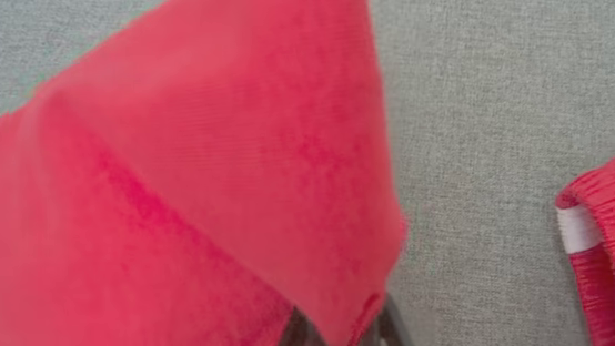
Measure the straight-line distance from the point at <415, 299> to the point at <19, 24>. Measure in inches. Round it. Tell me briefly. -> It's about 9 inches.
depth from camera for the point at <460, 95>
Measure in inches. Round it. Tell me briefly. -> I'd say 9 inches.
Which is at less depth: the point at <19, 24> or the point at <594, 299>? Tell me briefly. -> Going with the point at <594, 299>.
Please determine whether the point at <455, 268> is closer to the camera than the point at <434, 57>. Reply YES or NO. -> YES.
Check whether the distance from the camera to the point at <415, 299> exceeds 3 inches. Reply YES or NO. -> YES.
Please tell me the depth of the point at <545, 215> as seen from the camera. Measure in inches. Round it. Tell me briefly. -> Around 8 inches.
